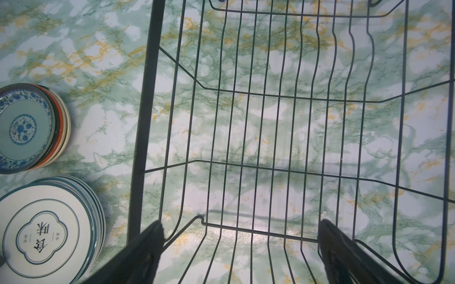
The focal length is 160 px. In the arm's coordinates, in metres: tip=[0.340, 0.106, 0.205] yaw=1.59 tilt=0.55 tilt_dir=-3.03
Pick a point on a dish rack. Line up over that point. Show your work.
Dish rack: at (294, 125)
Going straight down, the gripper lands at: (242, 179)
Gap right in the image ≈ 0.091 m
Gap up in the image ≈ 0.088 m
Image right, in the arm's axes = (cos(yaw), sin(yaw)) = (cos(1.59), sin(1.59)) = (-0.019, 1.000)
Image up, in the arm's axes = (-sin(yaw), cos(yaw)) = (-1.000, -0.019)
Move = gap right × image right + gap up × image up = 0.091 × (-0.019, 1.000) + 0.088 × (-1.000, -0.019) = (-0.090, 0.089) m
Target = tip + move = (0.340, 0.106) + (-0.090, 0.089) = (0.250, 0.195) m
Distance to move = √((-0.090)² + 0.089²) = 0.127 m
Already lined up (within 0.02 m)? 0.127 ≥ 0.02, so no
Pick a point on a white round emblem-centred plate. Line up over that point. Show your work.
White round emblem-centred plate: at (62, 231)
Going straight down, the gripper lands at: (242, 179)
Gap right in the image ≈ -0.329 m
Gap up in the image ≈ -0.092 m
Image right, in the arm's axes = (cos(yaw), sin(yaw)) = (cos(1.59), sin(1.59)) = (-0.019, 1.000)
Image up, in the arm's axes = (-sin(yaw), cos(yaw)) = (-1.000, -0.019)
Move = gap right × image right + gap up × image up = -0.329 × (-0.019, 1.000) + (-0.092) × (-1.000, -0.019) = (0.098, -0.327) m
Target = tip + move = (0.340, 0.106) + (0.098, -0.327) = (0.438, -0.221) m
Distance to move = √(0.098² + (-0.327)²) = 0.341 m
Already lined up (within 0.02 m)? 0.341 ≥ 0.02, so no
